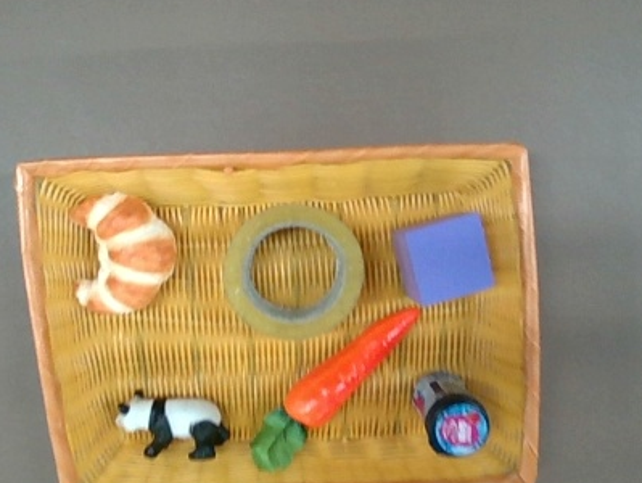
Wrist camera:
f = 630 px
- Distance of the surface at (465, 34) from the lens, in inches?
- approximately 21.6 in
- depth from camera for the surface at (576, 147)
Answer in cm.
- approximately 55.9 cm
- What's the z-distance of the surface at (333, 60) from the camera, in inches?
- approximately 21.5 in
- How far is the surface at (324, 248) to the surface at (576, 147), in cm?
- approximately 23.9 cm
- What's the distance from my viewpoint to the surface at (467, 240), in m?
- approximately 0.492 m
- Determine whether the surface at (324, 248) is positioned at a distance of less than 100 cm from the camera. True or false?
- true
